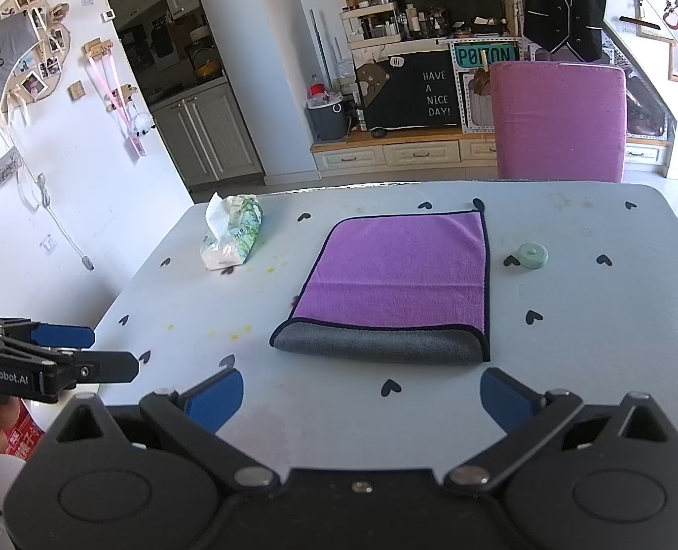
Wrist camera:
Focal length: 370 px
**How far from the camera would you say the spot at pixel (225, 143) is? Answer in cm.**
About 266.0 cm from the camera.

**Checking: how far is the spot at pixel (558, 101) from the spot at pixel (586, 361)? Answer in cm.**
Around 172.2 cm.

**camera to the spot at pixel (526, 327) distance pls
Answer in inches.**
About 17.5 in.

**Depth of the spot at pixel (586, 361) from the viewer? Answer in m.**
Estimated at 0.377 m.

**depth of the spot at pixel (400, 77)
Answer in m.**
Estimated at 2.006 m.

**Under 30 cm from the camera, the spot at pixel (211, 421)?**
Yes

